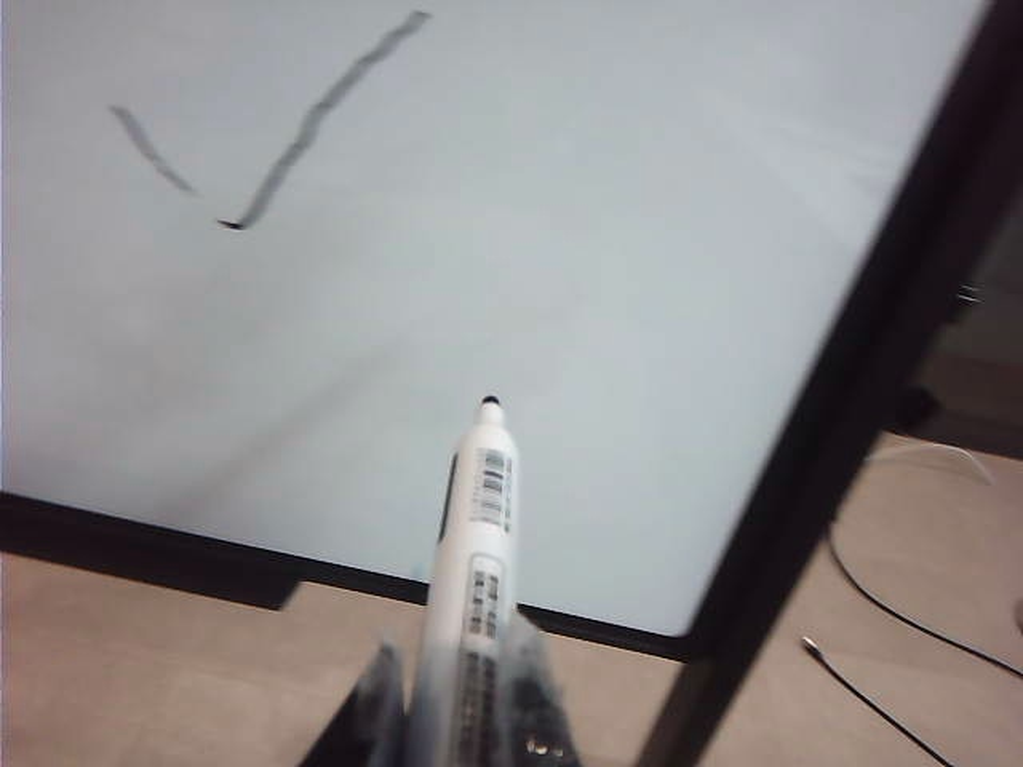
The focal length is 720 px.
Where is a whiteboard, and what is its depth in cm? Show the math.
Position in the image: (560, 242)
Endpoints: (13, 310), (833, 318)
Apparent span = √((833 - 13)² + (318 - 310)²) = 820 px
True span ≈ 36.8 cm
Depth = focal length × true span / apparent span = 720 × 36.8 / 820 = 32.3 cm
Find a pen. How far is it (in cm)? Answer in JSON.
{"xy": [478, 545], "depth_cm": 11.7}
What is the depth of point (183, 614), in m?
1.114
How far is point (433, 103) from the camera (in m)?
0.276
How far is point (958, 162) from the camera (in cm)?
25.8
